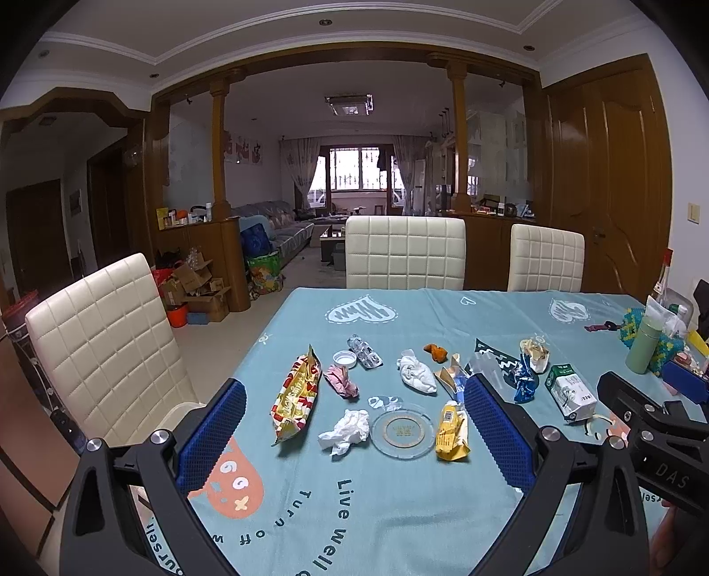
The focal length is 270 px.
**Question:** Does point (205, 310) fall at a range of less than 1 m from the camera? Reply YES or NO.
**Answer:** NO

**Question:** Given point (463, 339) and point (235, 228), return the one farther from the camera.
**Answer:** point (235, 228)

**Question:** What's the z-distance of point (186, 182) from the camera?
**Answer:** 2.26 m

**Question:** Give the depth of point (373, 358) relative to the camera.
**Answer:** 0.48 m

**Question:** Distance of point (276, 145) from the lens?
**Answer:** 4.95 m

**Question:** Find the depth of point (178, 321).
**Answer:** 2.13 m

